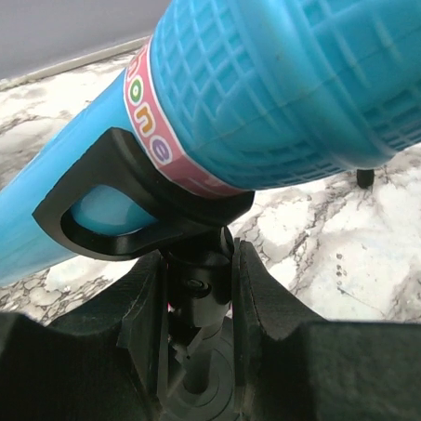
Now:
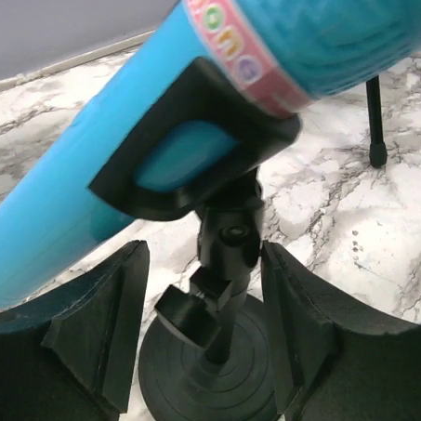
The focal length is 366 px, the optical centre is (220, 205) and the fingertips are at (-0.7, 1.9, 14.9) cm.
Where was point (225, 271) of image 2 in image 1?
[193, 319]
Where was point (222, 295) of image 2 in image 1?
[192, 342]
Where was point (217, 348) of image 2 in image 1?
[193, 378]
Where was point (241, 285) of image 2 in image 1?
[214, 329]
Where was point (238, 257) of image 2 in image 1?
[209, 302]
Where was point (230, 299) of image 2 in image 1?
[203, 342]
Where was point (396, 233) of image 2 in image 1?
[380, 257]
